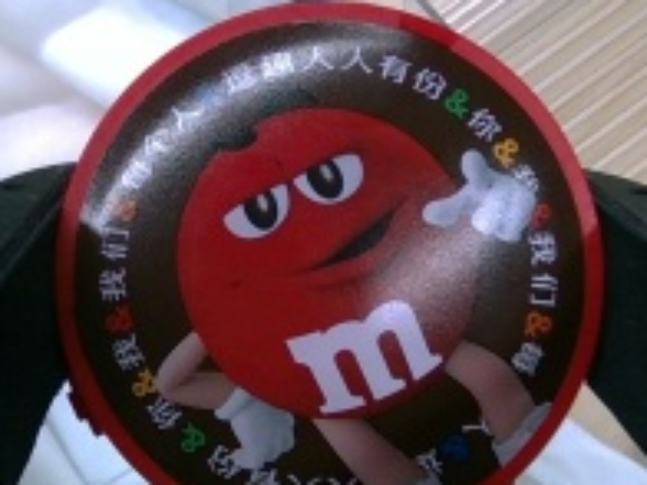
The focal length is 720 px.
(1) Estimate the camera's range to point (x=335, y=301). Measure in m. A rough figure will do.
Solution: Depth: 0.08 meters.
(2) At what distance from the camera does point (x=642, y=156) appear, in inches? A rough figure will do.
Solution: Roughly 12 inches from the viewpoint.
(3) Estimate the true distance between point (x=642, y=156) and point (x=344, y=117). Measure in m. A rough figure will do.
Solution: Somewhere around 0.26 meters.
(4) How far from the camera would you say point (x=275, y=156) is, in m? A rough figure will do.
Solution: 0.08 meters.
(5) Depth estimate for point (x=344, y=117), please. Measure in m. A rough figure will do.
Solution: Around 0.08 meters.
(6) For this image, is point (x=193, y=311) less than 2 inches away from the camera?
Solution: No
